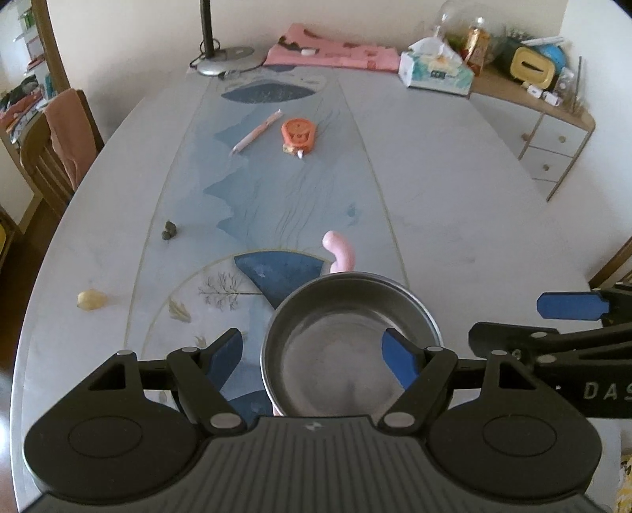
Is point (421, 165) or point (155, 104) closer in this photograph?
point (421, 165)

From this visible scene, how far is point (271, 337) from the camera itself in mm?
196

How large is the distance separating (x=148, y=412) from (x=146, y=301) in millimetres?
259

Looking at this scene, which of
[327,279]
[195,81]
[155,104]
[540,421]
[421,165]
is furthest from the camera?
[195,81]

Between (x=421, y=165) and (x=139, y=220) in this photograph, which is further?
(x=421, y=165)

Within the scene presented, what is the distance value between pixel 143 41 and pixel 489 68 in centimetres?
113.8

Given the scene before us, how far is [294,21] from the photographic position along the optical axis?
0.68 metres

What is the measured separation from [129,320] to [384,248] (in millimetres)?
287

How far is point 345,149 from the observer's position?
417 millimetres

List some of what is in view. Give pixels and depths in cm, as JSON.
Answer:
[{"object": "tissue box", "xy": [435, 69], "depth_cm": 51.5}, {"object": "orange tape dispenser", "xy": [298, 134], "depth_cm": 41.1}, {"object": "pink cloth", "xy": [336, 49], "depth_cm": 68.1}, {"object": "steel bowl", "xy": [348, 347], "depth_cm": 22.9}, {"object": "pink handle", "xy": [342, 253], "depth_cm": 22.9}, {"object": "pink pen", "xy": [257, 132], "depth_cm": 42.6}]

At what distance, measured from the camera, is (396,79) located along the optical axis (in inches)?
23.11

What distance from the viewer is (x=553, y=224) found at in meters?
0.36

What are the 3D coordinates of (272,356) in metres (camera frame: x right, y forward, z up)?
(-0.027, 0.193, -0.064)

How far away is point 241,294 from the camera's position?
0.29 m

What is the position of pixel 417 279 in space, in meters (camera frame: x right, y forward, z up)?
(0.112, 0.300, -0.018)

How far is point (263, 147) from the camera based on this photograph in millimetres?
414

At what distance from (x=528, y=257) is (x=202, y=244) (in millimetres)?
413

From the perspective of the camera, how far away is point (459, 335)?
26.6cm
